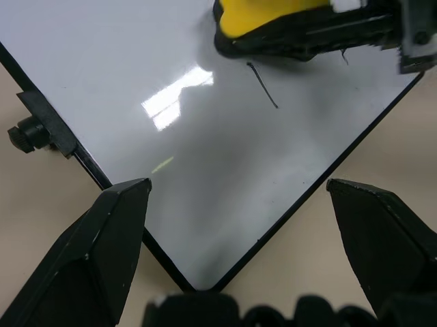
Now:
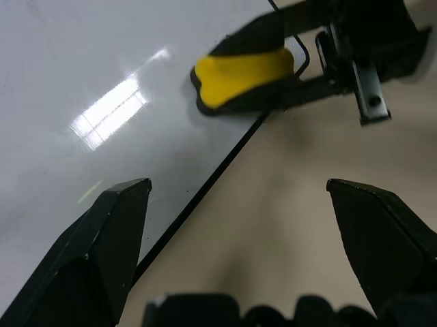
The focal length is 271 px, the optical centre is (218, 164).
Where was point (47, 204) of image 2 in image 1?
[182, 187]
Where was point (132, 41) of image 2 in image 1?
hidden
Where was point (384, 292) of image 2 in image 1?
on the gripper
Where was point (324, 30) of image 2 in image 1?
out of view
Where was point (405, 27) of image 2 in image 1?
out of view
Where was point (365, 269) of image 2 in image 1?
on the gripper
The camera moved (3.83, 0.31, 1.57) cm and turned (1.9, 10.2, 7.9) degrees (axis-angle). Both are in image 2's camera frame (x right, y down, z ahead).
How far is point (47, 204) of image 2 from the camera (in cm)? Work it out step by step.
In image 1: (182, 187)
Lens distortion: small
Without the rotation = (182, 187) rotated by (-1.9, -10.2, -7.9) degrees = (135, 206)
Parallax in x = 135 - 47 = 88 px
Pixels from centre = 135 - 218 = -83 px
Depth = (focal length * move right - pixels from centre * move ahead) / parallax = (271 * 3.83 - (-83) * 1.57) / 88 = (1037.93 - (-130.31)) / 88 = 1168.24 / 88 = 13.3 cm
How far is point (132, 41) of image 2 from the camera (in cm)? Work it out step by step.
In image 1: hidden, so can't triangulate
Depth: about 16.1 cm
